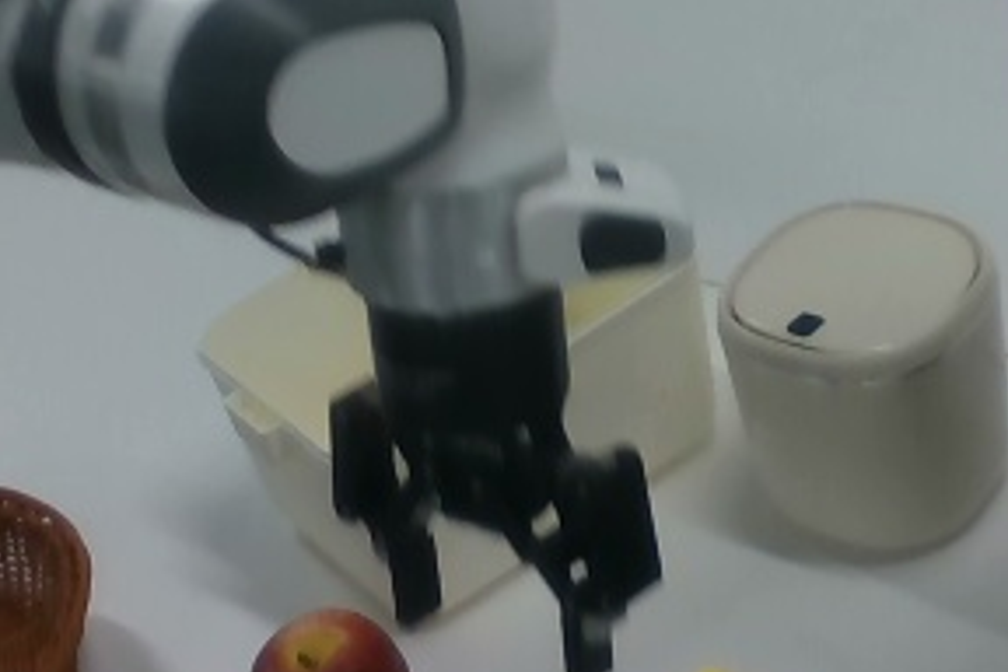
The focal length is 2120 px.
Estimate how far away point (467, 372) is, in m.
0.77
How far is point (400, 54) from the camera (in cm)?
68.2
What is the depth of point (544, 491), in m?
0.80
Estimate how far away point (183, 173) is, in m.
0.66
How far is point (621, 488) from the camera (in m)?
0.78
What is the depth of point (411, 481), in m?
0.83
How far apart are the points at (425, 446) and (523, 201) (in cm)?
13.0
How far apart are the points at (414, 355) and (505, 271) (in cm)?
5.0
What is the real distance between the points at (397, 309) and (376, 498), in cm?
12.0
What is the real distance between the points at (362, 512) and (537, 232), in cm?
18.1
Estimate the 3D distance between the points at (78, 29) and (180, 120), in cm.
5.7
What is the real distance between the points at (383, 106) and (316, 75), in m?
0.03
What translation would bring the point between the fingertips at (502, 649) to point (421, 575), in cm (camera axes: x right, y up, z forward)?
-3.4, 2.6, 2.0
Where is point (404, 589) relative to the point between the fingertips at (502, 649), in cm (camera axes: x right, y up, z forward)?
-4.1, 2.2, 1.3
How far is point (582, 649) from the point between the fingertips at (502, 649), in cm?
5.4
